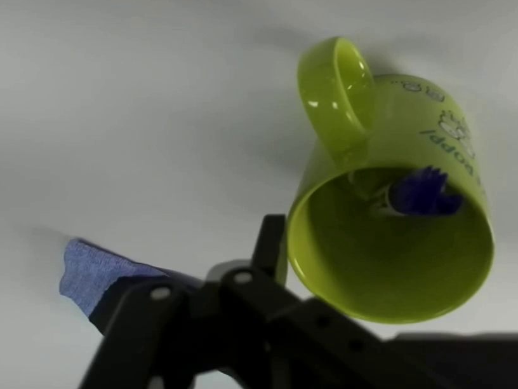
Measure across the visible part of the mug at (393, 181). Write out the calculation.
True size ~ 12.4 cm
Endpoints: (382, 322), (402, 75)
Size in the image = sqrt((402 - 382)**2 + (322 - 75)**2) = 248 px
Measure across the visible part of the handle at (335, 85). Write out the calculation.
True size ~ 4.6 cm
Endpoints: (318, 44), (359, 143)
Size in the image = sqrt((359 - 318)**2 + (143 - 44)**2) = 107 px
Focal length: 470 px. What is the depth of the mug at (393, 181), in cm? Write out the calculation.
Depth = focal length * true size / size in the image = 470 * 12.4 / 248 = 23.5 cm
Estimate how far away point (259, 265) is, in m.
0.124
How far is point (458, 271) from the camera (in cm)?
21.1
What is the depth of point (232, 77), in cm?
26.8
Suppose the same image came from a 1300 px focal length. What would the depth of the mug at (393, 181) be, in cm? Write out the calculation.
Depth = focal length * true size / size in the image = 1300 * 12.4 / 248 = 65.0 cm
